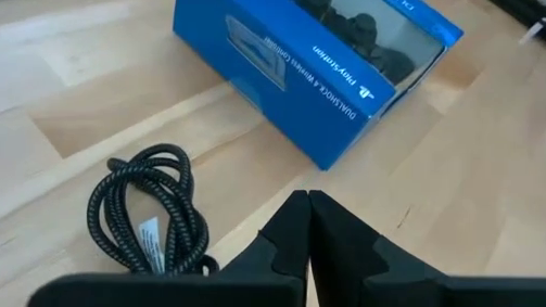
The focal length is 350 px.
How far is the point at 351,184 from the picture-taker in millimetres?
264

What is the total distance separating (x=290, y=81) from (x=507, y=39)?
1.496 feet

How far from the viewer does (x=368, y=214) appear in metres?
0.254

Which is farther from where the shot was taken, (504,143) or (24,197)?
(504,143)

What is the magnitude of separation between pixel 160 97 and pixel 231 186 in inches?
3.38

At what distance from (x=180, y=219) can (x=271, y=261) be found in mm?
109

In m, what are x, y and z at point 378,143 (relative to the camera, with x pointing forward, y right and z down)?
(0.300, 0.090, -0.008)

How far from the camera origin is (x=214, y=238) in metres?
0.208

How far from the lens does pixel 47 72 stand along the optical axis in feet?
0.770

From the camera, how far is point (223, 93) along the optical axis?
0.274 m

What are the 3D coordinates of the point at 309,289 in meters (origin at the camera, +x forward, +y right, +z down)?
(0.208, 0.022, 0.080)

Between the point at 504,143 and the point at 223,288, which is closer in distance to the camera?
the point at 223,288

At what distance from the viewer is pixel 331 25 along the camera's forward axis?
272 mm

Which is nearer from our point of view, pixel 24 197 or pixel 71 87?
pixel 24 197

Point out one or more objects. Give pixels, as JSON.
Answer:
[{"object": "loose cable", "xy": [182, 217]}]

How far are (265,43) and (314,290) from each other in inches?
6.28

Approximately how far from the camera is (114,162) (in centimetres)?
18.1

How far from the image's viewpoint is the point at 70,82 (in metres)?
0.236
